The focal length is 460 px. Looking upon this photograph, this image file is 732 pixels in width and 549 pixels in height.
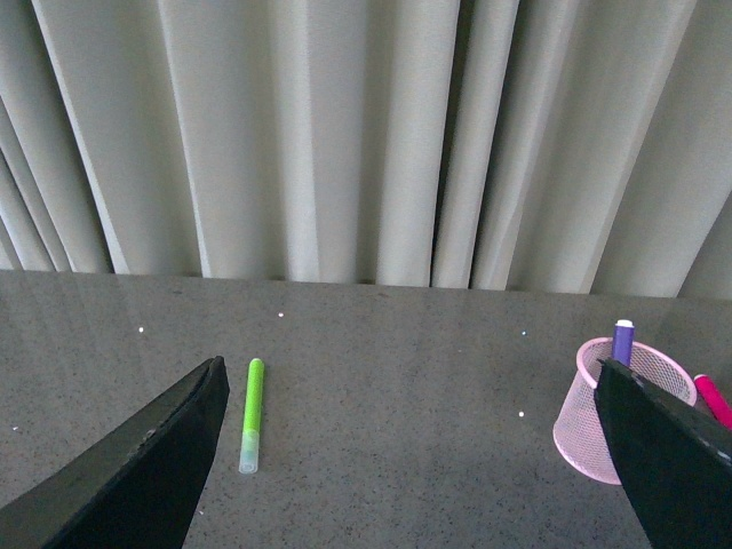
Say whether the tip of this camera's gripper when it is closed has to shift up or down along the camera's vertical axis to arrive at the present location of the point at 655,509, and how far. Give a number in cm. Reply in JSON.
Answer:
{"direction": "down", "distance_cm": 2.0}

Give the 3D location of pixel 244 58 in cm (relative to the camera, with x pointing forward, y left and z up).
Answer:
(52.5, 14.1, 25.7)

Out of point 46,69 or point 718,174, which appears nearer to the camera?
point 46,69

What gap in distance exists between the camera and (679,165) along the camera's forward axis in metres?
0.586

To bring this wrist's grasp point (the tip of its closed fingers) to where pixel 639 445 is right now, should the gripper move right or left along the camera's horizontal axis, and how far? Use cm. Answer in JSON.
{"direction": "right", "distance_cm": 4.3}

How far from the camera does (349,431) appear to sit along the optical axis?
43.3 centimetres

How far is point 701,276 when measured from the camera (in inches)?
26.84

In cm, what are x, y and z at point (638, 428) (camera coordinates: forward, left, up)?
(8.6, -5.2, -2.8)

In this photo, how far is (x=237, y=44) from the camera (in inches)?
20.16

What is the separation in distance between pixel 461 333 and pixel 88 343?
446 mm

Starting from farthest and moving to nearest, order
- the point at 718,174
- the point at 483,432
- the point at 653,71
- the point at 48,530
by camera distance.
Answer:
1. the point at 718,174
2. the point at 653,71
3. the point at 483,432
4. the point at 48,530

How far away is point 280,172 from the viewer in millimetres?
604

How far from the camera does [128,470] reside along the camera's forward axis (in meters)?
0.066

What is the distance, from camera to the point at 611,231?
64.7cm

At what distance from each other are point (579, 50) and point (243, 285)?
0.515 m

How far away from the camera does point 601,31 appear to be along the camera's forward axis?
0.507 meters

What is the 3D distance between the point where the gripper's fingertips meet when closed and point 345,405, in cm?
37.6

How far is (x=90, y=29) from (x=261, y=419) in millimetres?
451

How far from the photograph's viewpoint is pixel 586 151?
581mm

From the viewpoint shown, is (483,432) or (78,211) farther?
(78,211)

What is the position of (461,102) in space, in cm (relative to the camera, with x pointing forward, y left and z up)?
(53.3, -11.2, 20.9)

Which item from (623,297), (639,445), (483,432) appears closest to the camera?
(639,445)

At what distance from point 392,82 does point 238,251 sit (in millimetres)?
309

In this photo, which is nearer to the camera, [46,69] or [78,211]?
[46,69]

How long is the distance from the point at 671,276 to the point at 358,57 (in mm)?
540

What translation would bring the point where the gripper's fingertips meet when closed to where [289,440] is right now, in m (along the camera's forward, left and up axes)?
(0.319, 0.079, -0.126)

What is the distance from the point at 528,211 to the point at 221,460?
0.487 metres
